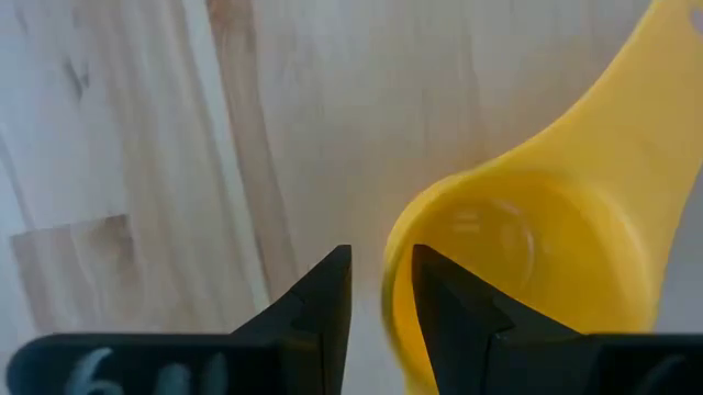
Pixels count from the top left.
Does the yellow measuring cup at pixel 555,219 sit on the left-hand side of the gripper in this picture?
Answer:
no
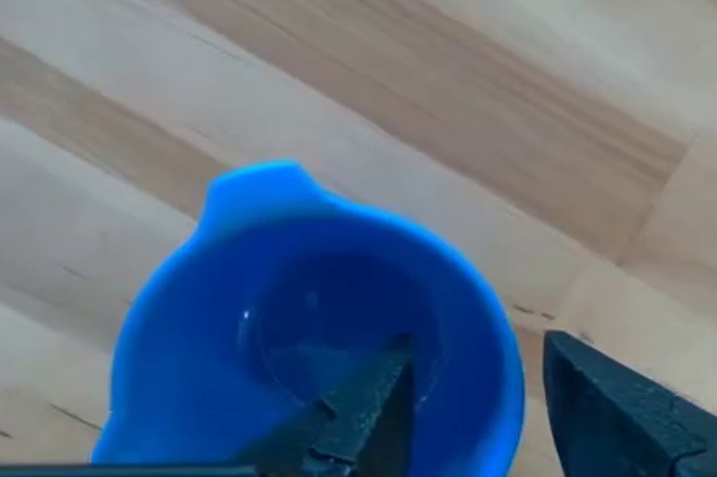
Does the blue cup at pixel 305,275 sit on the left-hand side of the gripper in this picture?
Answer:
yes
